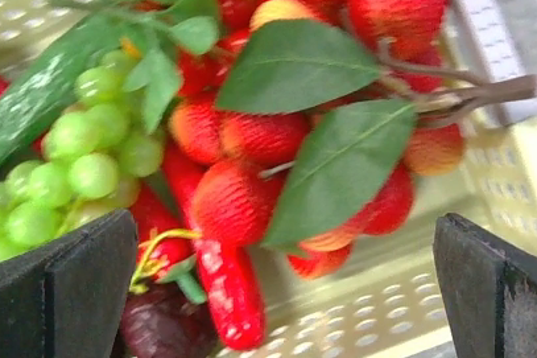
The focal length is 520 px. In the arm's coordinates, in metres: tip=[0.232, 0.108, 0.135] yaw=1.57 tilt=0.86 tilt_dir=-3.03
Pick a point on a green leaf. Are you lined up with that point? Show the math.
Green leaf: at (348, 157)
Spot straight below the gripper: (307, 206)
Error right in the image ≈ 0.014 m
Error up in the image ≈ 0.017 m
Image right, in the arm's axes = (cos(yaw), sin(yaw)) = (cos(1.57), sin(1.57)) = (0.001, 1.000)
Image up, in the arm's axes = (-sin(yaw), cos(yaw)) = (-1.000, 0.001)
Move = error right * image right + error up * image up = 0.014 * (0.001, 1.000) + 0.017 * (-1.000, 0.001) = (-0.017, 0.014) m
New position = tip + move = (0.232, 0.108) + (-0.017, 0.014) = (0.215, 0.122) m
Length of the move = sqrt((-0.017)^2 + 0.014^2) = 0.022 m
Lined up (within 0.02 m)? 0.022 >= 0.02, so no
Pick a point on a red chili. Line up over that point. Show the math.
Red chili: at (224, 267)
Spot straight below the gripper: (307, 206)
Error right in the image ≈ -0.045 m
Error up in the image ≈ -0.035 m
Image right, in the arm's axes = (cos(yaw), sin(yaw)) = (cos(1.57), sin(1.57)) = (0.001, 1.000)
Image up, in the arm's axes = (-sin(yaw), cos(yaw)) = (-1.000, 0.001)
Move = error right * image right + error up * image up = -0.045 * (0.001, 1.000) + (-0.035) * (-1.000, 0.001) = (0.035, -0.045) m
New position = tip + move = (0.232, 0.108) + (0.035, -0.045) = (0.267, 0.063) m
Length of the move = sqrt(0.035^2 + (-0.045)^2) = 0.057 m
Already lined up (within 0.02 m)? 0.057 >= 0.02, so no
